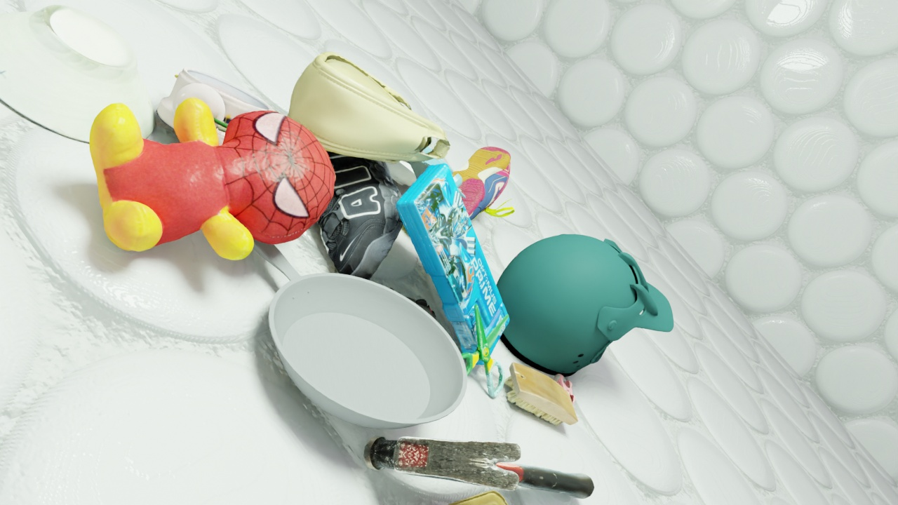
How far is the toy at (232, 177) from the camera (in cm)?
58.5
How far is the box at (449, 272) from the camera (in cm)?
81.0
